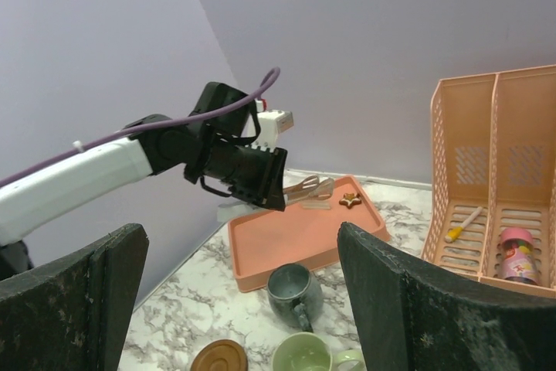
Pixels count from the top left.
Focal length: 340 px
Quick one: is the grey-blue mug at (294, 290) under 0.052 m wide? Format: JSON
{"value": false}
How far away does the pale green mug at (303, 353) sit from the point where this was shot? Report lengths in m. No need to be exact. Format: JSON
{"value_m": 0.50}
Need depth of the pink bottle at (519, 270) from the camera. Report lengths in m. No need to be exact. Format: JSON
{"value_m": 0.49}
